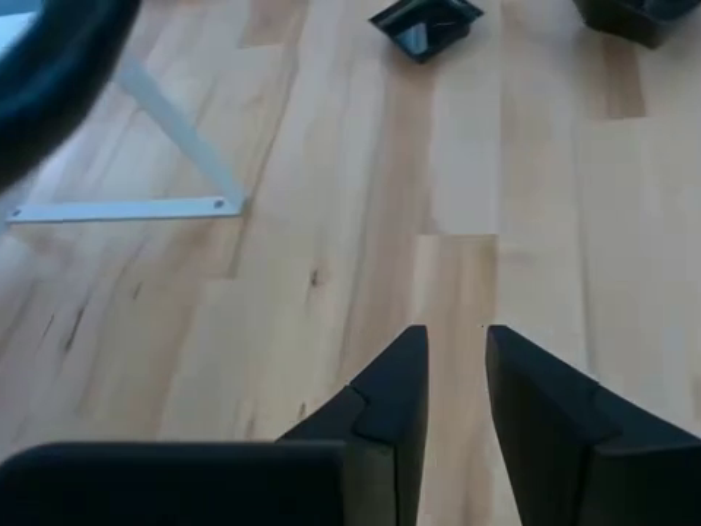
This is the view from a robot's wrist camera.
Prompt: what correction lines the end effector up with the black mini shaped plate located at x=424, y=24? horizontal and vertical
Response: Just 6 millimeters to the left and 105 millimeters up.

Prompt: From the tips of the fingers, how far forward along the approach axis is the black mini shaped plate located at x=424, y=24?
Response: Still 287 millimeters.

